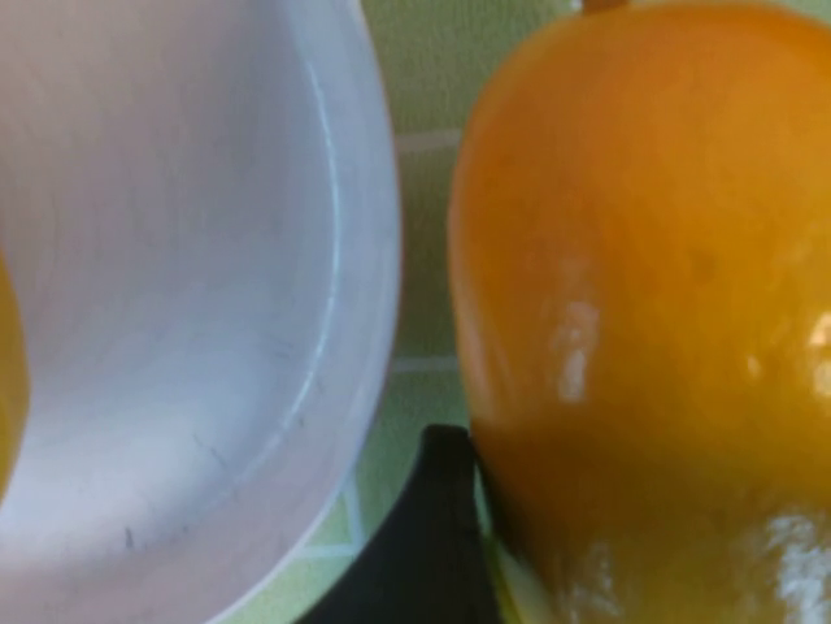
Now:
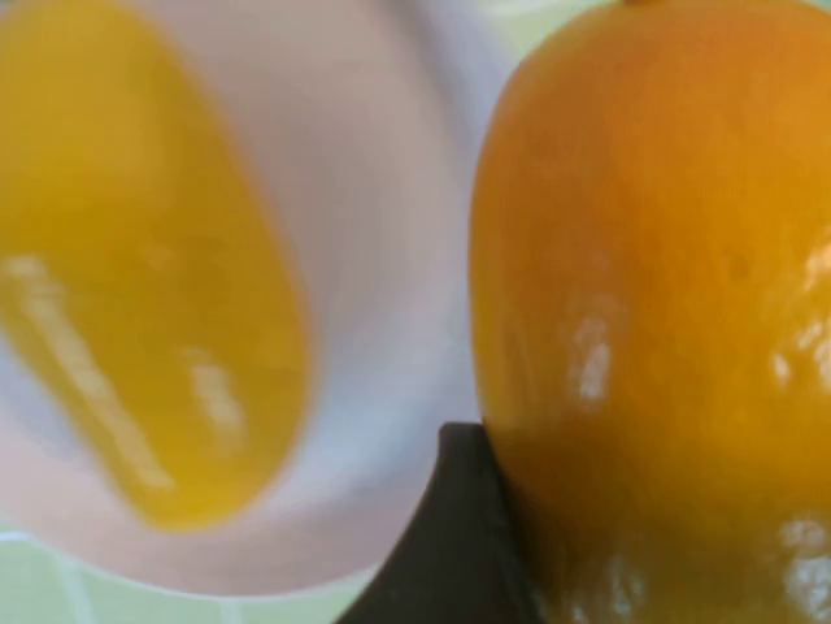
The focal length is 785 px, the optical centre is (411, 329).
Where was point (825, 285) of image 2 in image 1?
moved
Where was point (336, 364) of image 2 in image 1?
[73, 366]
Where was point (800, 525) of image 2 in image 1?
moved
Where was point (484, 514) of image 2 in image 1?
on the gripper
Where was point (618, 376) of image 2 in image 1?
moved
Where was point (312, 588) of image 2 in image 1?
out of view
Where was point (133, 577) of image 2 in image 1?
out of view
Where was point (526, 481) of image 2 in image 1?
on the gripper
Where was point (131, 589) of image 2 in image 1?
out of view
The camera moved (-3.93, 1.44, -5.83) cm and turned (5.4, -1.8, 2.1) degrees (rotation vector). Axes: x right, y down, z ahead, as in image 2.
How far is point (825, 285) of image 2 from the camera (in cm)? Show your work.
In image 1: it moved, so can't triangulate
Depth by eye ≈ 7.0 cm
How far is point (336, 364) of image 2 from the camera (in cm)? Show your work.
In image 1: (73, 366)
Lens distortion: small
Corrected for the turn = (73, 366) rotated by (-5.4, 1.8, -2.1) degrees = (102, 452)
Parallax in x = 102 - 336 = -234 px
Pixels from centre = 102 - 411 = -309 px
Depth = (focal length * move right - pixels from centre * move ahead) / parallax = (785 * (-3.93) - (-309) * (-5.83)) / (-234) = (-3085.05 - 1801.47) / (-234) = -4886.52 / (-234) = 20.9 cm
